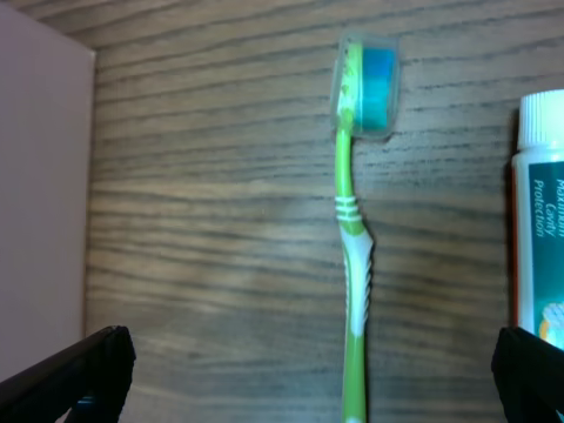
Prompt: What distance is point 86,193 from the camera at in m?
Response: 0.176 metres.

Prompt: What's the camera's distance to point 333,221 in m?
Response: 0.149 metres.

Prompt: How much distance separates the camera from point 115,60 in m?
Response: 0.174 metres.

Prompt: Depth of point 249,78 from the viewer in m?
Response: 0.157 metres.

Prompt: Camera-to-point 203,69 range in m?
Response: 0.163 metres.

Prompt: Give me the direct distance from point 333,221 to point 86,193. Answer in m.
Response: 0.111 metres.

